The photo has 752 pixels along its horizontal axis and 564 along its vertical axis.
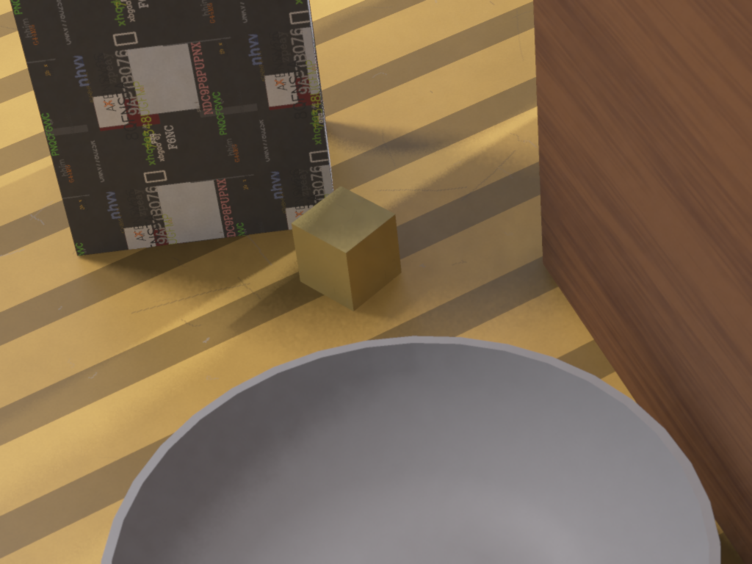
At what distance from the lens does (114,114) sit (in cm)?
62.7

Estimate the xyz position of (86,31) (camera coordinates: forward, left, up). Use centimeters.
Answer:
(60.3, 9.5, 8.3)

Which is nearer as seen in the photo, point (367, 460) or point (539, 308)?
point (367, 460)

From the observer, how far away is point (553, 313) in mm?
623

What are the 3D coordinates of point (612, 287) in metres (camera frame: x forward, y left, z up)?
(0.579, -0.075, -0.002)

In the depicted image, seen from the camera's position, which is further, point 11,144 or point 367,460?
point 11,144

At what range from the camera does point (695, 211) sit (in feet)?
1.620

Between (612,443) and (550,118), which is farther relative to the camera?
(550,118)

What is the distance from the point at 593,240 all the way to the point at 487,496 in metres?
0.090

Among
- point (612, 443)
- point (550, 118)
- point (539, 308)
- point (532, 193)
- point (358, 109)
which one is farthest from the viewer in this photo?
point (358, 109)

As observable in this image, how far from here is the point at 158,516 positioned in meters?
0.532

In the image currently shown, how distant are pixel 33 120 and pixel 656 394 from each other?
0.970 ft

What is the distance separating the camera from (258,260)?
65.7cm

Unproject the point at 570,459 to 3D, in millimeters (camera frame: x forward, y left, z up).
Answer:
(548, -58, -53)

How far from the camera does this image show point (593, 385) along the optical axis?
0.541m

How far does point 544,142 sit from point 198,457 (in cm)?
15.6

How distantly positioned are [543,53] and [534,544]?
0.153 metres

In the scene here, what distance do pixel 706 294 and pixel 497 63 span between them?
0.251 meters

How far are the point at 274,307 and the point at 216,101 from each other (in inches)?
2.91

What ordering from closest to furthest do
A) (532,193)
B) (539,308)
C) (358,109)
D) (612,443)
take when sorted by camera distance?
(612,443) < (539,308) < (532,193) < (358,109)

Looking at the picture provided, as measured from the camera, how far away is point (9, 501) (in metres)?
0.582

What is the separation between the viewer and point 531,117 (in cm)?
70.6

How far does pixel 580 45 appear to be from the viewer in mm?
541
